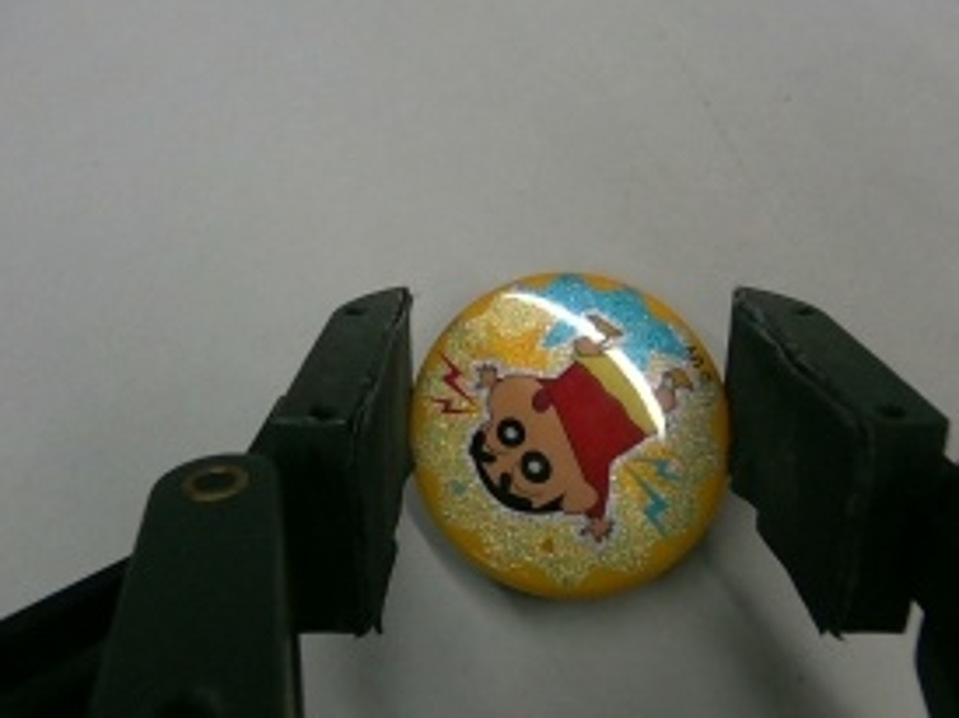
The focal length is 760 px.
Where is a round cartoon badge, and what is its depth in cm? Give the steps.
Pixel: (568, 404)
Endpoints: (570, 274), (570, 597)
Apparent size = 597 − 274 = 323 px
True size ≈ 3.8 cm
Distance = focal length × true size / apparent size = 760 × 3.8 / 323 = 8.9 cm
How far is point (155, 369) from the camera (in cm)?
12.2
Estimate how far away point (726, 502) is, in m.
0.095
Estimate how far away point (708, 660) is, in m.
0.101
